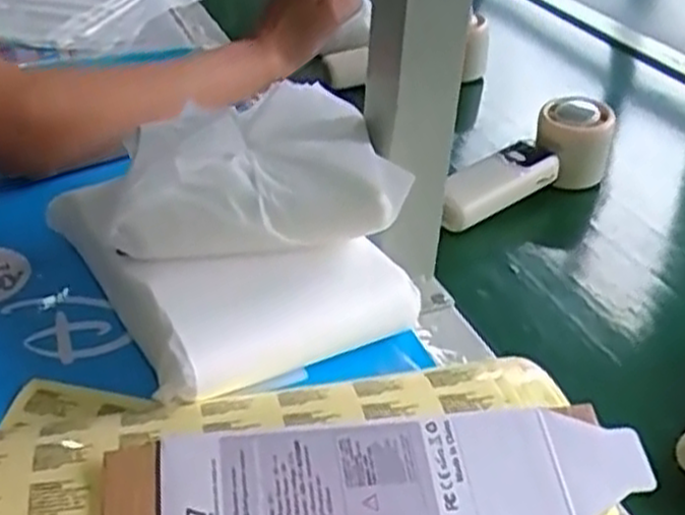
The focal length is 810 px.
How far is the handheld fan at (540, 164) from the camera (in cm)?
60.4
